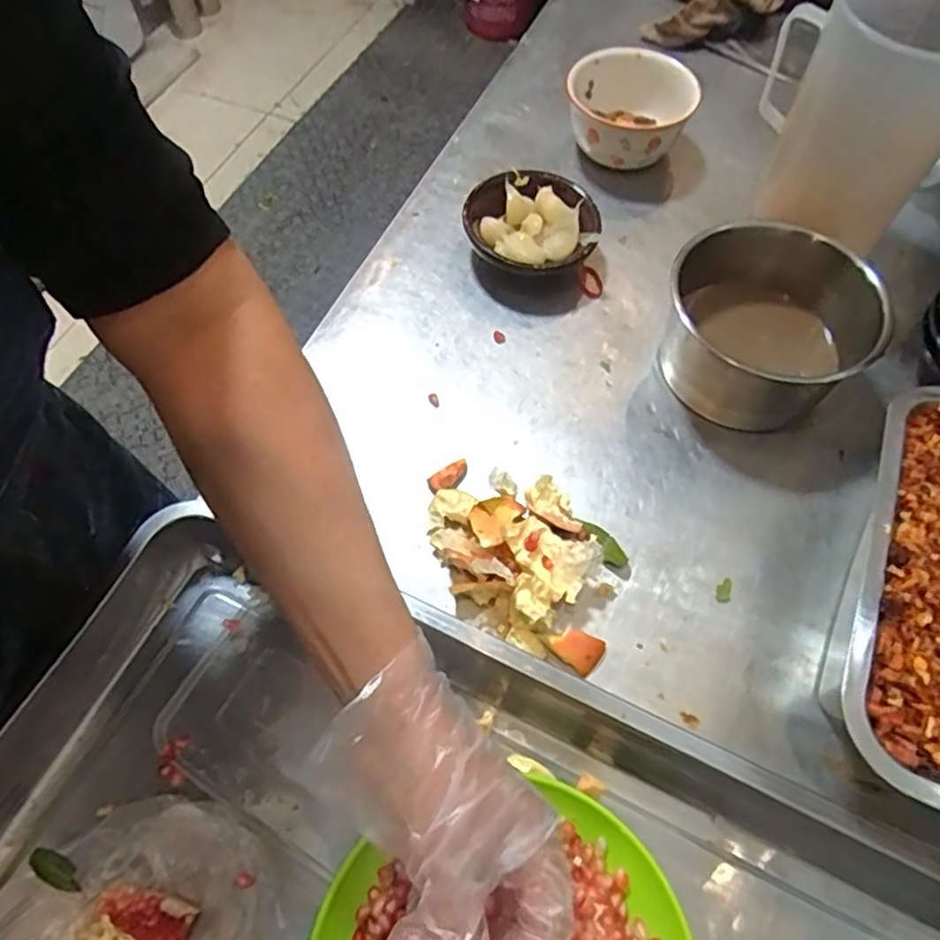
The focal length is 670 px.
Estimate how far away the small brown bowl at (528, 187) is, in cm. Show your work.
Endpoints: (462, 222), (601, 222)
Real span ≈ 12.6 cm
Apparent span = 601 - 462 = 139 px
Depth = focal length × real span / apparent span = 670 × 12.6 / 139 = 60.7 cm
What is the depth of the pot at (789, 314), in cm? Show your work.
Endpoints: (665, 326), (893, 326)
Real span ≈ 18.0 cm
Apparent span = 893 - 665 = 228 px
Depth = focal length × real span / apparent span = 670 × 18.0 / 228 = 52.9 cm
